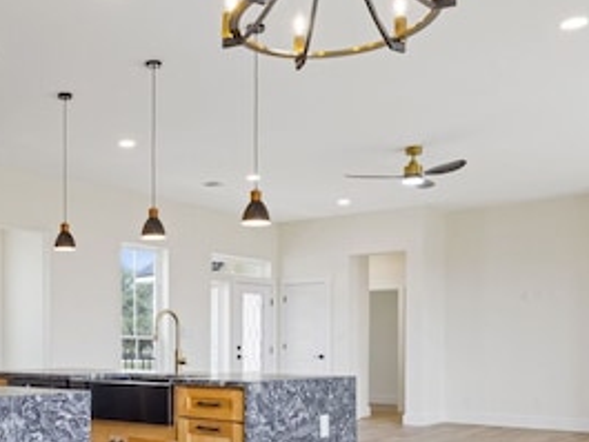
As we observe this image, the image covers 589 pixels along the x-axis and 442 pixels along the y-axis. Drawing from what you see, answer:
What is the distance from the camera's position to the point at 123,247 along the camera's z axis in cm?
945

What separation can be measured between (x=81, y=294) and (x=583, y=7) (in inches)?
230

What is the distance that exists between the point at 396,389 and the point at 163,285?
5817 mm

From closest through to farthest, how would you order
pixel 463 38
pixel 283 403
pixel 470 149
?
pixel 283 403 → pixel 463 38 → pixel 470 149

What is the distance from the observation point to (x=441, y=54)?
5607mm

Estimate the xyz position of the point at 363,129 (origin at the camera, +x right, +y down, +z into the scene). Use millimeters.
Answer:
(576, -797, 7381)

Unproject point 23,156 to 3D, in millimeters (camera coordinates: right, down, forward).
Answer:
(-2837, -704, 7670)

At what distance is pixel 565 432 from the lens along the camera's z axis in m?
10.2

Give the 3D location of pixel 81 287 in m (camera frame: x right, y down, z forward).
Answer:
(-2.54, 0.77, 8.67)

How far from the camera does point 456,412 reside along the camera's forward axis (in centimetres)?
1110

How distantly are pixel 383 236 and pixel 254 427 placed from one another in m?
7.74

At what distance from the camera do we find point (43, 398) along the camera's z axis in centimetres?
265

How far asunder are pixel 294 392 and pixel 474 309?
752 centimetres

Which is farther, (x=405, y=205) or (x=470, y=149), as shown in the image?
(x=405, y=205)

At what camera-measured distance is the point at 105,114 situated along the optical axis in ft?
21.2

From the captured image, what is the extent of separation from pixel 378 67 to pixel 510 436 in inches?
221

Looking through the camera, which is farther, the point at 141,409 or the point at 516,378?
the point at 516,378

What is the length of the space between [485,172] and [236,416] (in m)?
6.08

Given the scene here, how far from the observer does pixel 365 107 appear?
672cm

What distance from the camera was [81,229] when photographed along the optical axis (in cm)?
881

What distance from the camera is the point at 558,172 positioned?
30.7ft

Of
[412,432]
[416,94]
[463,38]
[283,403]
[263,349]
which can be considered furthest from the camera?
[263,349]
